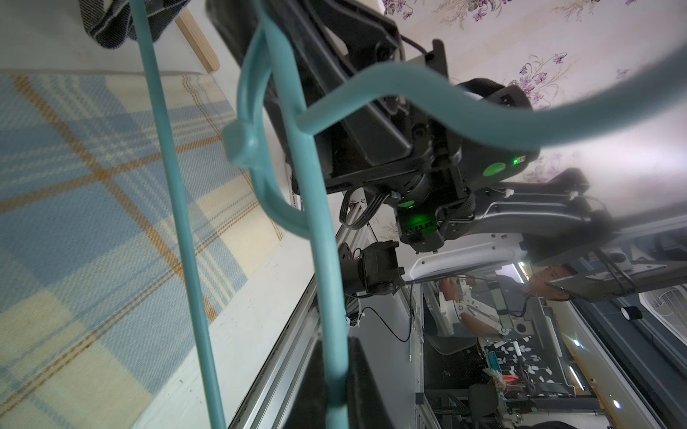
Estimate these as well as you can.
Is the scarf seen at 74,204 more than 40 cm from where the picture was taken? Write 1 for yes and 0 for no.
0
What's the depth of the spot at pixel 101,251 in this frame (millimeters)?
197 mm.
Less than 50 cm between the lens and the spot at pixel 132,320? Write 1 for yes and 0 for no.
1
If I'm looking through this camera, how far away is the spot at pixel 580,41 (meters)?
0.526 m.
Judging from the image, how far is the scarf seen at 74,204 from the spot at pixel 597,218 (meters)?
0.543 m.
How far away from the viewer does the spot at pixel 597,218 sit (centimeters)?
29.8 cm.
